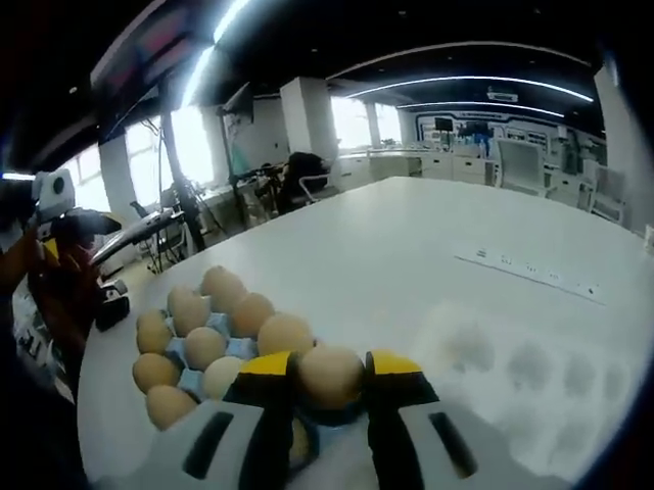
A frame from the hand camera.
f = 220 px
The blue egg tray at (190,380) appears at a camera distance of 0.11 m.
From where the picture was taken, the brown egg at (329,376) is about 0.09 m away.
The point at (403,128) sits 5.25 m from the camera.
